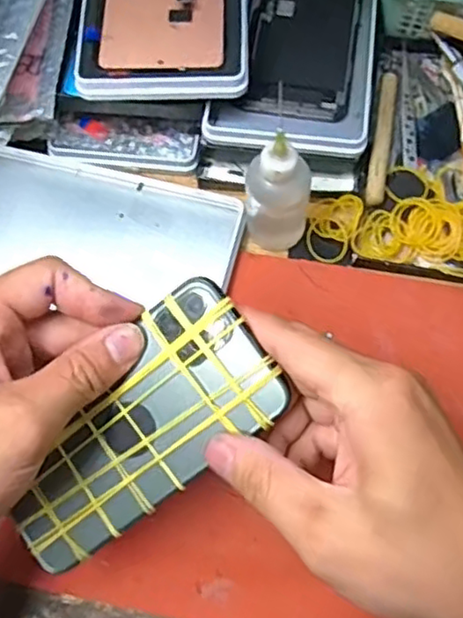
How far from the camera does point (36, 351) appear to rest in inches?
11.28

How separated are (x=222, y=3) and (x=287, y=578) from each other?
32.7 centimetres

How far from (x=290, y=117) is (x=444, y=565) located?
0.271 m

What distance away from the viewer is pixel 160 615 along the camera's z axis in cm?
33.7

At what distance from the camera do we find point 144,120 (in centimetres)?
41.1

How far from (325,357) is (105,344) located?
94 millimetres

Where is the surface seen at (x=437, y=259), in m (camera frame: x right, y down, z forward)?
(0.126, -0.031, 0.389)

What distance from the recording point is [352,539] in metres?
0.227

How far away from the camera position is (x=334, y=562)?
0.751ft

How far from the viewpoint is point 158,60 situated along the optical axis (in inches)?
14.27

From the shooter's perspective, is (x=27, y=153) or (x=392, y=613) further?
(x=27, y=153)

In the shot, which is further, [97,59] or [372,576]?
[97,59]

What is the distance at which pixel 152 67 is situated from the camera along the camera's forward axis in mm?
363

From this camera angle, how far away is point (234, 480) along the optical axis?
26.2cm

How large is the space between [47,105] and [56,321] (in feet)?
0.538

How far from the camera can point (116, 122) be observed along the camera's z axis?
0.415 metres

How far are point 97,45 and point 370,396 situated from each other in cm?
26.4

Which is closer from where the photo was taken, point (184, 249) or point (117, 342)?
point (117, 342)

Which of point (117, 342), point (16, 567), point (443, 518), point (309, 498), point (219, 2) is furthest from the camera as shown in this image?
point (219, 2)

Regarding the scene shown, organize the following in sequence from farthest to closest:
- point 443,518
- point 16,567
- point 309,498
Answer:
point 16,567
point 309,498
point 443,518

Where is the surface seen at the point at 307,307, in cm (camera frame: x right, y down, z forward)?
(4.6, -0.1, 38.5)

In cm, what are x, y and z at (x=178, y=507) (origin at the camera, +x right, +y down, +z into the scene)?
(-2.8, 10.4, 34.6)

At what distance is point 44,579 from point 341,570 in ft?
0.602
